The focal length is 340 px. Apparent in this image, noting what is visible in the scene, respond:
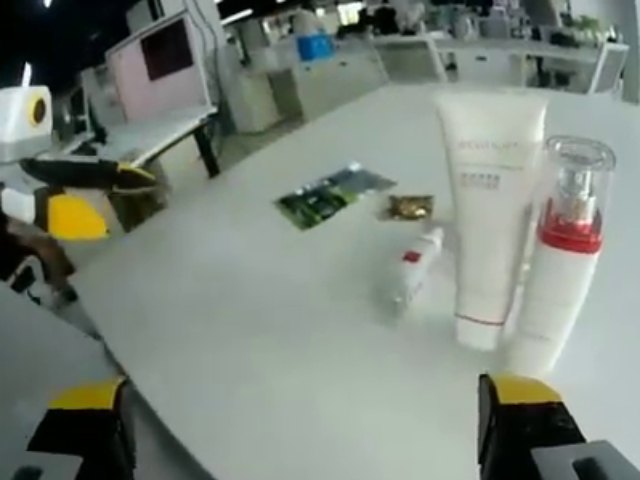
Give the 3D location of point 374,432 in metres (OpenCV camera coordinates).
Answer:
(0.039, 0.132, 0.206)

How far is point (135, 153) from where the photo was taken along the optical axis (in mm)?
563

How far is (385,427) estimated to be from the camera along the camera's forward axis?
20.7 cm

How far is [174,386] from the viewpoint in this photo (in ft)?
0.890

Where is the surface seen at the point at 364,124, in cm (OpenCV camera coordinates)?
(11.0, -27.9, 78.8)

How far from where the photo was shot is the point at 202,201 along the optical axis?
0.608 metres

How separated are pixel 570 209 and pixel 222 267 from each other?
37.7cm

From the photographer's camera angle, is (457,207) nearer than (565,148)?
No

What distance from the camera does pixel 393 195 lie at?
466 mm

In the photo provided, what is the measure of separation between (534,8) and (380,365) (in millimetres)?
4371

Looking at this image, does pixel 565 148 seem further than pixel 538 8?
No

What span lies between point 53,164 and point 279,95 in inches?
146.79

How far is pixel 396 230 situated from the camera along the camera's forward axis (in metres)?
0.397

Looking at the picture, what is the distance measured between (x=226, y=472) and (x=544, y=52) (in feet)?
8.922

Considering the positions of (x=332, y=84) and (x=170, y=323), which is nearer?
(x=170, y=323)

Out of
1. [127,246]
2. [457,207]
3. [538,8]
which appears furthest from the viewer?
[538,8]

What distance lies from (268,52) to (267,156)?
297.1 centimetres

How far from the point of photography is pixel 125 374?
295 mm

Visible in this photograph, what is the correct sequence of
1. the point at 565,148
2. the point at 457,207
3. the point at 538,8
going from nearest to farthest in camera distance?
the point at 565,148 → the point at 457,207 → the point at 538,8

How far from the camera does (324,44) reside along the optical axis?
278.6cm

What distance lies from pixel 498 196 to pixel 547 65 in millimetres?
3975

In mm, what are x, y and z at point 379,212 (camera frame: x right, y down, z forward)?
(77, -35, 437)

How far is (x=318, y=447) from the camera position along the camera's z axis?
205mm
